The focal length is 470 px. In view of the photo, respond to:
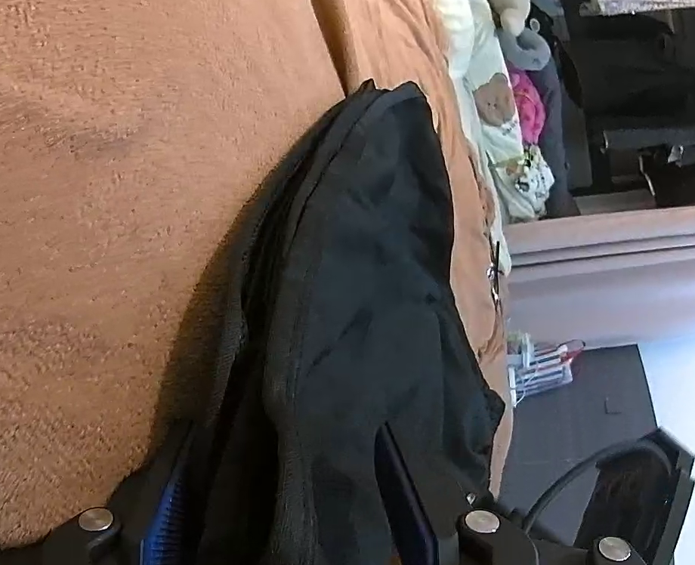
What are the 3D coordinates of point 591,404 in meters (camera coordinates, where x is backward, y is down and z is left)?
(-1.831, 0.523, -1.113)

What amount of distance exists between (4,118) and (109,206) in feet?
0.115

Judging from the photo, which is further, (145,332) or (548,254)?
(548,254)

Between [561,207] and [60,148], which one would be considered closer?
[60,148]

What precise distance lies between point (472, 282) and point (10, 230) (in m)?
0.658

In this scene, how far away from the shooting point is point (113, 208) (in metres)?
0.101

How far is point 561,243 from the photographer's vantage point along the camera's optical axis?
1.716m

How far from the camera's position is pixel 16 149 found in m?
0.074

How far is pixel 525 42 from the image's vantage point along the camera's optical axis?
1.541 m

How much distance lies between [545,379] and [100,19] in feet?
6.976

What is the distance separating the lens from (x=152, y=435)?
4.05 inches

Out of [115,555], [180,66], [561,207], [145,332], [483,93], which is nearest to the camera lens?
[115,555]

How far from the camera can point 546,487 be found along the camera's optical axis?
1.605m

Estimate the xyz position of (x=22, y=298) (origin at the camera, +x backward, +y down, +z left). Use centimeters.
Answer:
(-7.4, 0.2, 6.3)

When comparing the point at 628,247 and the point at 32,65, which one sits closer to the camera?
the point at 32,65

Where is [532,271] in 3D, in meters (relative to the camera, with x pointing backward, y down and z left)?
(-1.829, -0.052, -0.777)

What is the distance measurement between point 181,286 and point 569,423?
2.061 metres

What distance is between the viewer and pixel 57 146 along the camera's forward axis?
0.277 feet

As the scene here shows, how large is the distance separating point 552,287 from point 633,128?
83.3cm

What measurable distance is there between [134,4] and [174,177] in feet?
0.187

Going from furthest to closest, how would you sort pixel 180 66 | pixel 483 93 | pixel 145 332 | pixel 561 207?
pixel 561 207
pixel 483 93
pixel 180 66
pixel 145 332

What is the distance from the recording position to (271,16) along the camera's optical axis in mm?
200

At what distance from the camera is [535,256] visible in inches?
70.96
